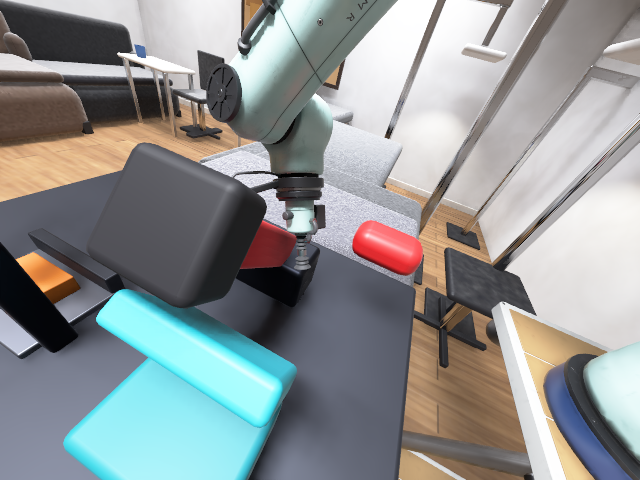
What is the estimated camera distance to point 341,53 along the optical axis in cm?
19.6

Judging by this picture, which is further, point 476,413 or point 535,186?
point 535,186

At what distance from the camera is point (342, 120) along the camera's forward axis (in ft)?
9.350

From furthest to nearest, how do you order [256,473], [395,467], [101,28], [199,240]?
[101,28] → [395,467] → [256,473] → [199,240]

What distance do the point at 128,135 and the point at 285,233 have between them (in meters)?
3.488

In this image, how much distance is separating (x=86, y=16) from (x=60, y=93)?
1.555 meters

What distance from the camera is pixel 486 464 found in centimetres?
64.0

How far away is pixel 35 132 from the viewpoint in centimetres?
216.6

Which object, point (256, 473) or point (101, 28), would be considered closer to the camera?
point (256, 473)

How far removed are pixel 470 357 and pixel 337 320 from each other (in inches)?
58.48

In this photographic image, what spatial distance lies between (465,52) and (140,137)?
3.590 metres

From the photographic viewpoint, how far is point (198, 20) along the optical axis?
335.9 cm

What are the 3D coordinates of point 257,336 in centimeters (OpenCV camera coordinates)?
(-10.4, 16.1, 38.2)

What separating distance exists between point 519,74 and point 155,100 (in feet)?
13.038

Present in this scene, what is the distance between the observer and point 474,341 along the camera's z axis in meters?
1.438

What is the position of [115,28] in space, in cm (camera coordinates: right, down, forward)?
(-274.9, -284.3, 307.7)

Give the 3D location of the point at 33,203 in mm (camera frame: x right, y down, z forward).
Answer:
(-615, -78, 491)

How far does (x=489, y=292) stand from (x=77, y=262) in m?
1.488

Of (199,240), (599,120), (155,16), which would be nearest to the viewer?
(199,240)

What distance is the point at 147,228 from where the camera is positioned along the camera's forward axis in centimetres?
15.9

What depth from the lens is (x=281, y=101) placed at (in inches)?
8.41

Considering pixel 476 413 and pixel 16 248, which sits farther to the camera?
pixel 476 413

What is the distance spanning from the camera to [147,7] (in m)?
3.552
